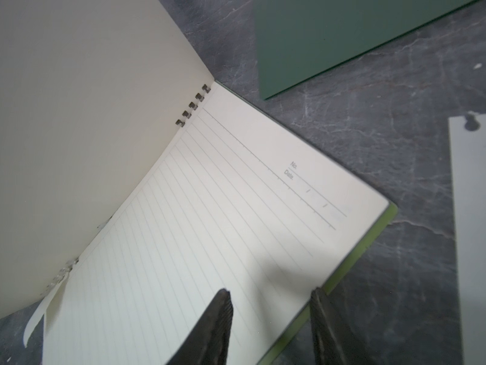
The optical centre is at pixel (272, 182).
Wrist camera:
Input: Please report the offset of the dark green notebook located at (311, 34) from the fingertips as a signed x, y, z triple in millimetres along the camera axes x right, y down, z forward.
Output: (31, -156, 62)
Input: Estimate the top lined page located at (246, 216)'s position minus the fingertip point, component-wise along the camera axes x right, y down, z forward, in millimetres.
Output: (-16, -31, 33)
